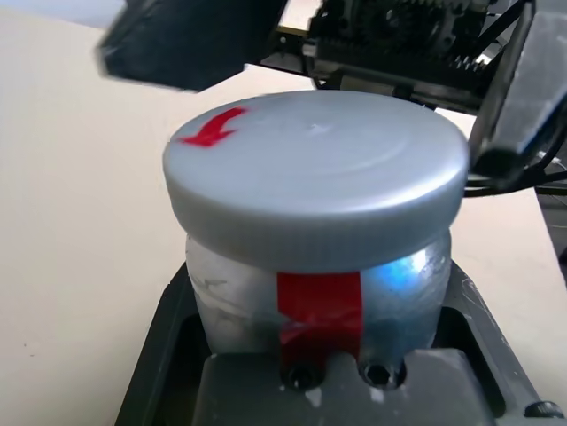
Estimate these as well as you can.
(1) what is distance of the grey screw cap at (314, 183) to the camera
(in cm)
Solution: about 5.8 centimeters
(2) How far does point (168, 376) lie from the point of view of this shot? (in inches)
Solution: about 2.7 inches
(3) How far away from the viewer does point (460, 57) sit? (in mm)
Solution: about 123 millimeters
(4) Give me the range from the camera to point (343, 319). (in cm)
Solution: about 6.1 centimeters
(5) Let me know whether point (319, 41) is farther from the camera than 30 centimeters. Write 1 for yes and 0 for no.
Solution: 0
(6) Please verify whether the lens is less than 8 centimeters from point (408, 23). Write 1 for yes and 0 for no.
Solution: 0
